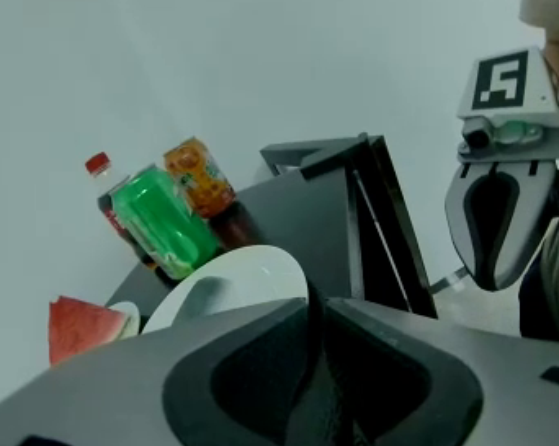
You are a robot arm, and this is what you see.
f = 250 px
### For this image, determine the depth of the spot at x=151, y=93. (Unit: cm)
58.0 cm

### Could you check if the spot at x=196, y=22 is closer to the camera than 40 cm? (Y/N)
N

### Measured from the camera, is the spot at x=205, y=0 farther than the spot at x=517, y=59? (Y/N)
Y

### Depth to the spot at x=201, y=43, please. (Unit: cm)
52.7 cm

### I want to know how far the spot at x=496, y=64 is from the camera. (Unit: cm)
13.4 cm

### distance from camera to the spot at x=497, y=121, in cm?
14.1 cm

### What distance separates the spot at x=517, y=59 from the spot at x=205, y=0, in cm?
68.5 cm

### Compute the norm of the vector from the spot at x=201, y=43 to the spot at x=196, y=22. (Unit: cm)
5.9 cm

